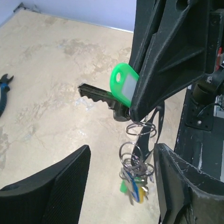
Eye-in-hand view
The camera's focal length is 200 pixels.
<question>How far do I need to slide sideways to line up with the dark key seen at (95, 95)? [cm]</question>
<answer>1.5 cm left.</answer>
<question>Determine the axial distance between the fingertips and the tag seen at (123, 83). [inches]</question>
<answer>0.7 in.</answer>
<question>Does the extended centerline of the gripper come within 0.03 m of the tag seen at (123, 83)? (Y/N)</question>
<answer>N.</answer>
